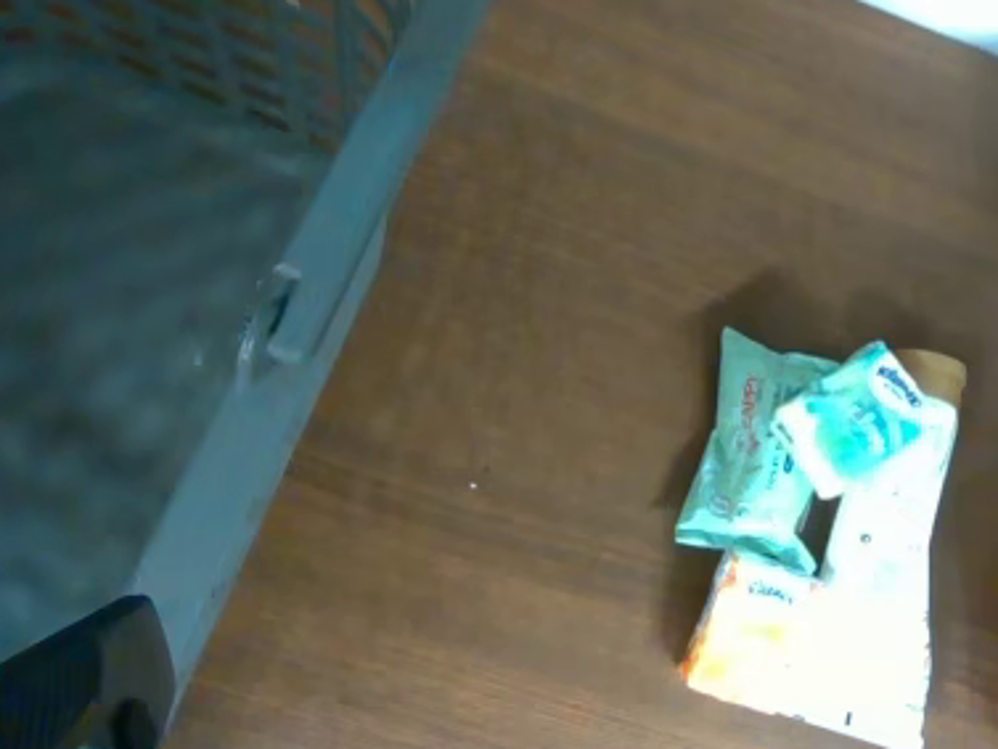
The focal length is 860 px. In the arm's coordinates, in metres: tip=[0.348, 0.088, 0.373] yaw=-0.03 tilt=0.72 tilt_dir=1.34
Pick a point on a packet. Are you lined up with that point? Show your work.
Packet: at (747, 501)
Where the gripper would land if it went straight down: (470, 569)
Offset right in the image ≈ 0.144 m
Offset up in the image ≈ 0.036 m
Image right, in the arm's axes = (cos(yaw), sin(yaw)) = (cos(-0.03), sin(-0.03)) = (1.000, -0.030)
Image up, in the arm's axes = (-sin(yaw), cos(yaw)) = (0.030, 1.000)
Move = offset right · image right + offset up · image up = 0.144 · (1.000, -0.030) + 0.036 · (0.030, 1.000) = (0.145, 0.032) m
Target = tip + move = (0.348, 0.088) + (0.145, 0.032) = (0.493, 0.120) m
Distance to move = √(0.145² + 0.032²) = 0.148 m
Lined up (within 0.02 m)? 0.148 ≥ 0.02, so no
